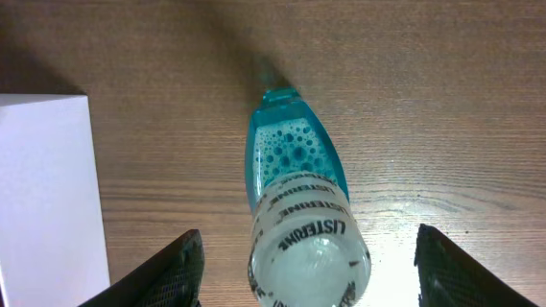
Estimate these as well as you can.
how far away is the bottle at (x=308, y=262) from the camera in this shot 2.9 in
